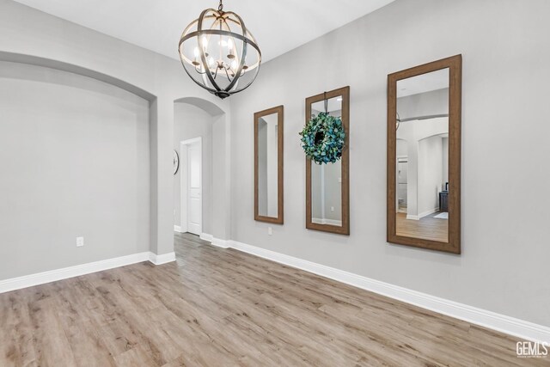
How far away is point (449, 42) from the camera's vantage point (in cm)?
254

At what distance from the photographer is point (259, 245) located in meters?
4.50

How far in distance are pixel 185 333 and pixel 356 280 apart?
202 centimetres

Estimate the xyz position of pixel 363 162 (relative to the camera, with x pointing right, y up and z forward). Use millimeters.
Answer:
(1083, 251, 3176)

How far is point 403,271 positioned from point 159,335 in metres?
2.49

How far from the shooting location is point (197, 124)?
585cm

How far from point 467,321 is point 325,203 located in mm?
1891

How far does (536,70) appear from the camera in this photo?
2145 mm

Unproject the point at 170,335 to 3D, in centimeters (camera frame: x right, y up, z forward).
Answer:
(-89, -129, 222)

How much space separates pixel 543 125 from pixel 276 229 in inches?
129

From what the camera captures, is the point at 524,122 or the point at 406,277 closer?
the point at 524,122

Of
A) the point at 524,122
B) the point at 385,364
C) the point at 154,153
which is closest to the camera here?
the point at 385,364

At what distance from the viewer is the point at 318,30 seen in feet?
11.4

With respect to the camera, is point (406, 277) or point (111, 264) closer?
point (406, 277)

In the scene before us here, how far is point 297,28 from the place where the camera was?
3443 millimetres

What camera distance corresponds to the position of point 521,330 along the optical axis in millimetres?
2186

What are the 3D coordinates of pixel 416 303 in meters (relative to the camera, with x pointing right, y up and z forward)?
(1.48, -1.26, 2.73)

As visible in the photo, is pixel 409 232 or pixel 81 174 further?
pixel 81 174

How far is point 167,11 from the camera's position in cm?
306

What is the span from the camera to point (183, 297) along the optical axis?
9.60 ft

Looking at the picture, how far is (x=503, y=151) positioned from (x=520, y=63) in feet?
2.45

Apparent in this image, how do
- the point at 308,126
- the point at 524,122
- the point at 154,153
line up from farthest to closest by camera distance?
the point at 154,153, the point at 308,126, the point at 524,122

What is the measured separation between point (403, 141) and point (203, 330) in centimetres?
275
